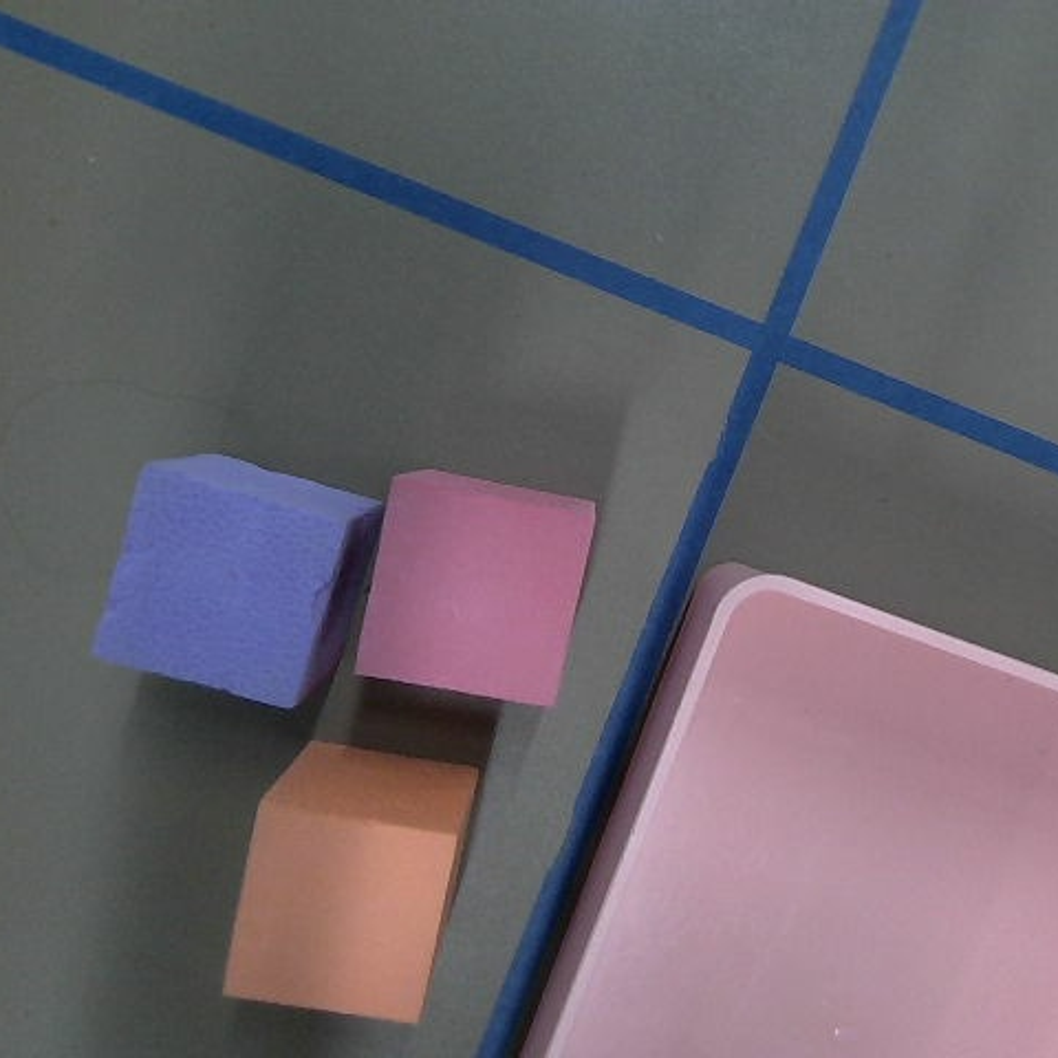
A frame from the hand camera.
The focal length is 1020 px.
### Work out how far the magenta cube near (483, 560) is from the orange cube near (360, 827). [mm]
88 mm

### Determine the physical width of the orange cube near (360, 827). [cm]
6.0 cm

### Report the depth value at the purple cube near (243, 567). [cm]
29.1 cm

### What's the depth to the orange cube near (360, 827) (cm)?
30.2 cm

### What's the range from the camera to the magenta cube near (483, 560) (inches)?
11.7 in

